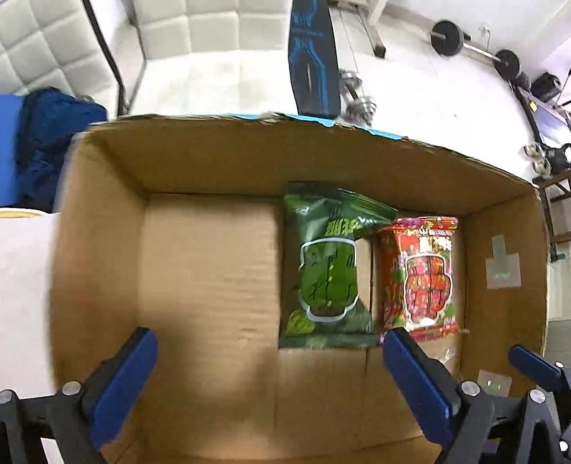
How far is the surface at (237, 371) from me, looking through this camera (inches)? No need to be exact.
9 in
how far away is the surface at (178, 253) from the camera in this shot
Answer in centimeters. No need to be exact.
24 cm
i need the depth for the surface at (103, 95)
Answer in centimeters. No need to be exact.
58 cm
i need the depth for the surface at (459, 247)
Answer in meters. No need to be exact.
0.27 m
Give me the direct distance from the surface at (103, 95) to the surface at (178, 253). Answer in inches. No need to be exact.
26 in
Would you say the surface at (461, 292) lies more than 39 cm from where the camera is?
No
